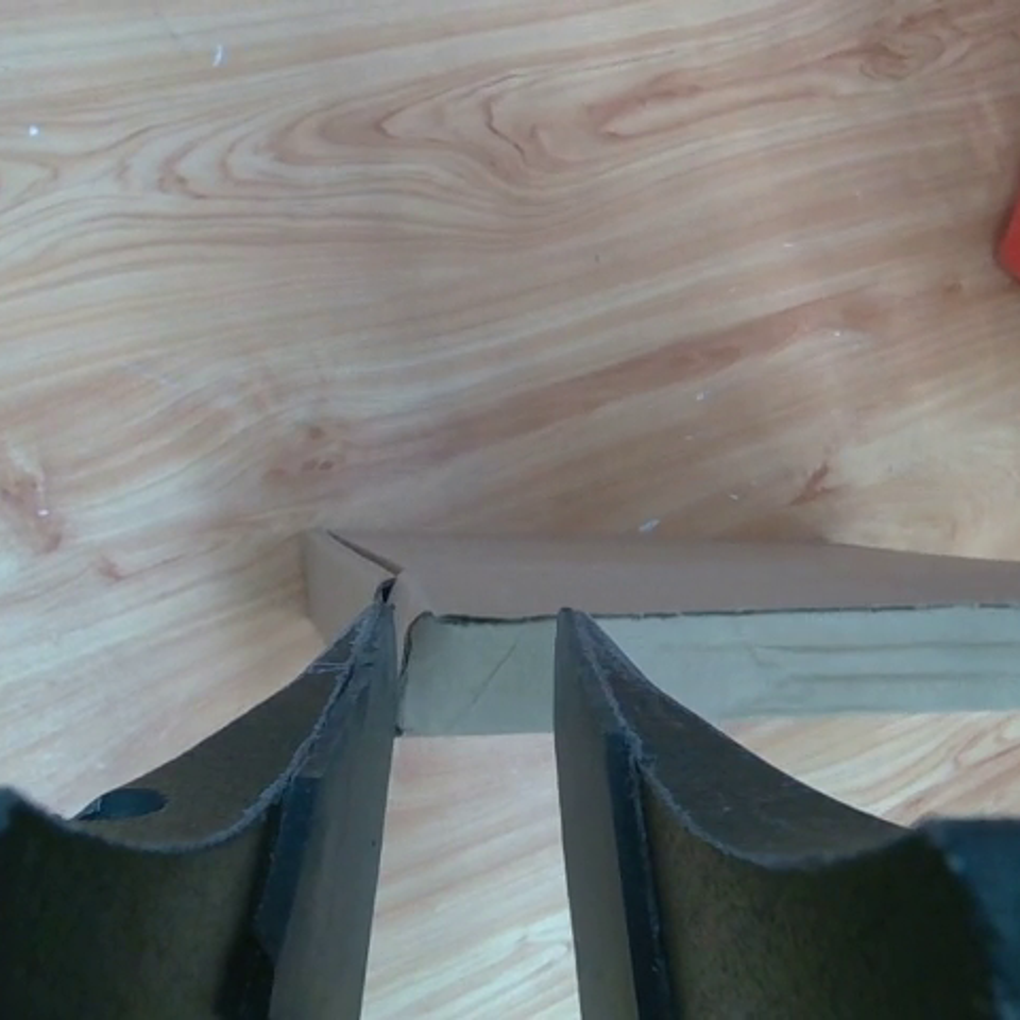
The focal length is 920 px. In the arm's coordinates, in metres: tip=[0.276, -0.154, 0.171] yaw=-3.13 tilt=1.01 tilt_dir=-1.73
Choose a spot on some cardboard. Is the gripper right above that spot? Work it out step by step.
Cardboard: pixel (768, 627)
Spot straight below the gripper: (446, 623)
Offset right in the picture ≈ 0.068 m
Offset up in the picture ≈ -0.001 m
Picture right, in the arm's axes = (cos(yaw), sin(yaw)) = (cos(-3.13), sin(-3.13)) = (-1.000, -0.012)
Picture up, in the arm's axes = (-sin(yaw), cos(yaw)) = (0.012, -1.000)
Move = offset right × picture right + offset up × picture up = 0.068 × (-1.000, -0.012) + (-0.001) × (0.012, -1.000) = (-0.068, 0.000) m
Target = tip + move = (0.276, -0.154) + (-0.068, 0.000) = (0.208, -0.154) m
Distance to move = √((-0.068)² + 0.000²) = 0.068 m
Lined up (within 0.02 m)? 0.068 ≥ 0.02, so no
